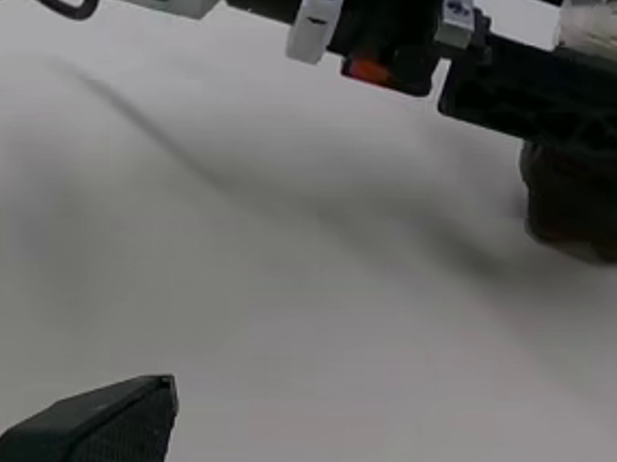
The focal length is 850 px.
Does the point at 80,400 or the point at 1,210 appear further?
the point at 1,210

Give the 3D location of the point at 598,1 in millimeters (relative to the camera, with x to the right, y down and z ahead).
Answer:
(87, -69, 257)

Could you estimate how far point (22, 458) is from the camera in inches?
2.91

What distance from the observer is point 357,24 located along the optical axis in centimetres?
26.1

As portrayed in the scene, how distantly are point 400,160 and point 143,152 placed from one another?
101 millimetres

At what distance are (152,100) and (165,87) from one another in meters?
0.011

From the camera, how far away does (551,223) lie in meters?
0.296

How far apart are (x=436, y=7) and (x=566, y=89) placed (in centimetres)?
4.6

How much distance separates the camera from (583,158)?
27.0cm

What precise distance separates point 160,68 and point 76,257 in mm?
126

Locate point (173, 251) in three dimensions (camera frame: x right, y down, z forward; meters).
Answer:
(-0.047, 0.008, 0.298)

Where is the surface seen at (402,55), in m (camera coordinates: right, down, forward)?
(0.028, -0.052, 0.260)

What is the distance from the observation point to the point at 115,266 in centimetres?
29.1

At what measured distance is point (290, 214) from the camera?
12.47 inches

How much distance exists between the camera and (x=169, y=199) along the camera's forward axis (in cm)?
32.0

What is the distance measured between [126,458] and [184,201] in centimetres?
23.7

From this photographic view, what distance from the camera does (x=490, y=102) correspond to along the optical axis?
25.6cm

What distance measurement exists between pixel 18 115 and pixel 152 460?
285mm

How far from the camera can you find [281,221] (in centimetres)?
31.3
